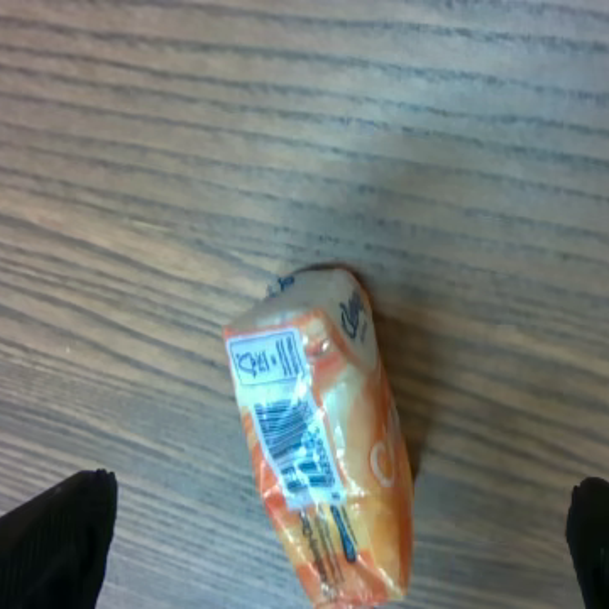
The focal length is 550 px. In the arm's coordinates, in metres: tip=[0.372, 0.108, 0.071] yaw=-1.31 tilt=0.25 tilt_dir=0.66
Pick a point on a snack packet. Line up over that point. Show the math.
Snack packet: at (307, 371)
Where the gripper would land: (353, 439)
Error right in the picture ≈ -0.010 m
Error up in the picture ≈ 0.015 m
Picture right, in the arm's axes = (cos(yaw), sin(yaw)) = (cos(-1.31), sin(-1.31)) = (0.258, -0.966)
Picture up, in the arm's axes = (-sin(yaw), cos(yaw)) = (0.966, 0.258)
Move = error right * picture right + error up * picture up = -0.010 * (0.258, -0.966) + 0.015 * (0.966, 0.258) = (0.012, 0.014) m
Goal = tip + move = (0.372, 0.108) + (0.012, 0.014) = (0.384, 0.122) m
Distance to move = sqrt(0.012^2 + 0.014^2) = 0.018 m
Lined up already (within 0.02 m)? 0.018 < 0.02, so yes
